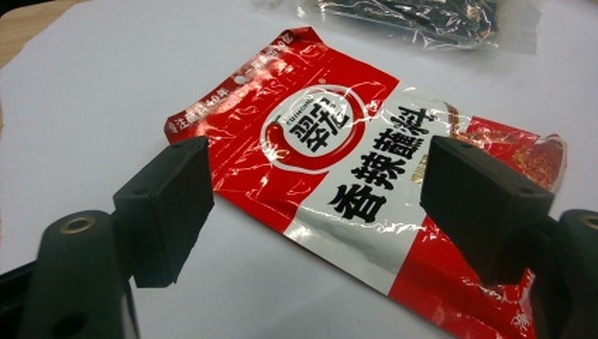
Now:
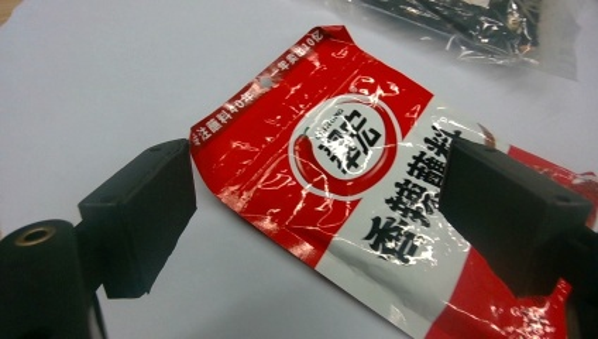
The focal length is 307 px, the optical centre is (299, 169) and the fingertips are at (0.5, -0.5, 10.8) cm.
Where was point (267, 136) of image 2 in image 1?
[240, 124]
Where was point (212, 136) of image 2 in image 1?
[189, 125]
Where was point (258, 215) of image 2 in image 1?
[233, 190]
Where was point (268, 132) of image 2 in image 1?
[242, 120]
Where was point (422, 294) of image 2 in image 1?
[384, 247]
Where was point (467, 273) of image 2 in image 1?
[427, 225]
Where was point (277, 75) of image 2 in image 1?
[250, 73]
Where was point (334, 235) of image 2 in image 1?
[301, 203]
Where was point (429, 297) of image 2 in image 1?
[391, 249]
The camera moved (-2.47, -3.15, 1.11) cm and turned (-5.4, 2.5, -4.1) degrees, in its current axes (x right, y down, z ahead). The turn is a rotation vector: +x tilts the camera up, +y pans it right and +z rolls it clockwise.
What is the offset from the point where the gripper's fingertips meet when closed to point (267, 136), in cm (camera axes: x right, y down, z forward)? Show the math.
Same point in image 1: (240, 124)
Lens distortion: small
With the camera's turn undone = (240, 124) rotated by (5.4, -2.5, 4.1) degrees = (229, 89)
Parallax in y = 89 − 136 = -47 px
Pixels from centre = 89 − 169 = -80 px
Depth = (focal length × move down − pixels from centre × move ahead) ÷ parallax = (307 × (-3.15) − (-80) × 1.11) ÷ (-47) = (-967.05 − (-88.8)) ÷ (-47) = -878.25 ÷ (-47) = 18.7 cm
Right of the camera = (x − centre x) × depth ÷ focal length = (267 − 299) × 18.7 ÷ 307 = -1.9 cm
Down from the camera = (y − centre y) × depth ÷ focal length = (136 − 169) × 18.7 ÷ 307 = -2.0 cm
From the fingertips = (right, down, depth) − fingertips = (-1.9, -2.0, 18.7) − (0.5, -0.5, 10.8) = (-2.4, -1.5, 7.9) cm
Is that point where the fingertips would close? no
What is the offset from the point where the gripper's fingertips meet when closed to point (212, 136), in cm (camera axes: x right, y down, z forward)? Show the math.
Same point in image 1: (189, 125)
Lens distortion: small
With the camera's turn undone = (189, 125) rotated by (5.4, -2.5, 4.1) degrees = (176, 85)
Parallax in y = 85 − 136 = -51 px
Pixels from centre = 85 − 169 = -84 px
Depth = (focal length × move down − pixels from centre × move ahead) ÷ parallax = (307 × (-3.15) − (-84) × 1.11) ÷ (-51) = (-967.05 − (-93.24)) ÷ (-51) = -873.81 ÷ (-51) = 17.1 cm
Right of the camera = (x − centre x) × depth ÷ focal length = (212 − 299) × 17.1 ÷ 307 = -4.8 cm
Down from the camera = (y − centre y) × depth ÷ focal length = (136 − 169) × 17.1 ÷ 307 = -1.8 cm
From the fingertips = (right, down, depth) − fingertips = (-4.8, -1.8, 17.1) − (0.5, -0.5, 10.8) = (-5.3, -1.3, 6.3) cm
Is that point where the fingertips would close? no
